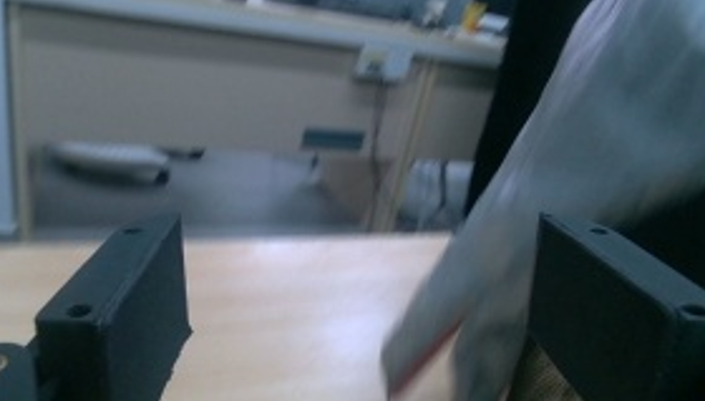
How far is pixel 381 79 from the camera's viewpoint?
5.561 feet

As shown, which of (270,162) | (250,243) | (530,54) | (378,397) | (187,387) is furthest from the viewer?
(270,162)

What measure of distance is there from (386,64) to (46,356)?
1677mm

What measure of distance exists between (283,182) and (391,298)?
73.23 inches

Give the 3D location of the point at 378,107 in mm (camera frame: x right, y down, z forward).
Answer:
(79, -292, 1747)

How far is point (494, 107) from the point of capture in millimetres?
1609

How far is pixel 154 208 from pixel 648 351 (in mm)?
1922

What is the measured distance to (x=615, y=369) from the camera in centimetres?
8.6

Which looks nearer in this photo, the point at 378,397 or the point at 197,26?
the point at 378,397

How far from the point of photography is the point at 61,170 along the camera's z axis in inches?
76.72

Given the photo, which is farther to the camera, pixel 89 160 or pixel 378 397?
pixel 89 160

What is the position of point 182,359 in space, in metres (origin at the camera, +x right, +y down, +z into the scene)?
(-0.120, 0.111, 0.372)

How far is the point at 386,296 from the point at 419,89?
1.352 metres

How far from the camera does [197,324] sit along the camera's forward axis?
410mm

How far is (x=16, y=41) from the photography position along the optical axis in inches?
48.62

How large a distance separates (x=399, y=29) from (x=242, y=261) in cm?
135.8

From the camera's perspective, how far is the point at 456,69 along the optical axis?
1806 mm

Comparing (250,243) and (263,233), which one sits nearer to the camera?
(250,243)

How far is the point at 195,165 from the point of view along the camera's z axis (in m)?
2.288

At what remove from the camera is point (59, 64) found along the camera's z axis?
1305 millimetres

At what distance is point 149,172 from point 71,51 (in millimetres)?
840

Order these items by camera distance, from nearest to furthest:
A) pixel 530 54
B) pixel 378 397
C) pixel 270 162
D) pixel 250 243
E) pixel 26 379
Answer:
pixel 26 379 → pixel 378 397 → pixel 250 243 → pixel 530 54 → pixel 270 162

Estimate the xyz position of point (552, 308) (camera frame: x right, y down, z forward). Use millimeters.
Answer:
(39, 21, 110)
